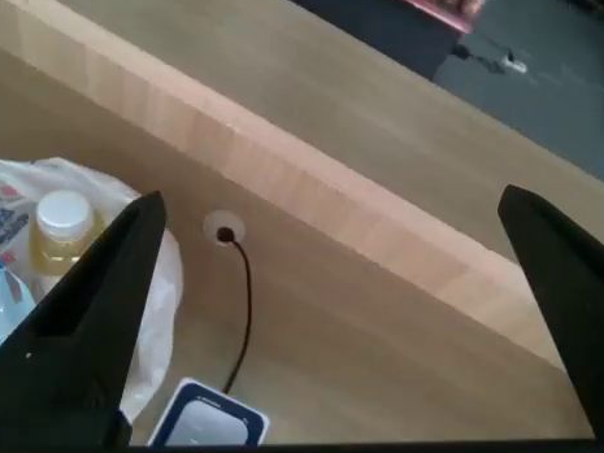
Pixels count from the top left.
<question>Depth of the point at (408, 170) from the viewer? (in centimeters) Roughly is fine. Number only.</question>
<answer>36</answer>
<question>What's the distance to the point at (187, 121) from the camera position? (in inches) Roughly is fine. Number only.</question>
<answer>22</answer>
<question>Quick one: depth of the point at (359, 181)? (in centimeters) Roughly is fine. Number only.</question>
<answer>34</answer>
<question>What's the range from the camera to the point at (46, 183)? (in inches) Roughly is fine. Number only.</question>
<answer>16</answer>
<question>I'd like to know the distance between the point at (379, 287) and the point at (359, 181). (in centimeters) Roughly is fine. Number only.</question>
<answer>31</answer>
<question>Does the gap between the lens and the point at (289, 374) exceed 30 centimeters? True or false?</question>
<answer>True</answer>
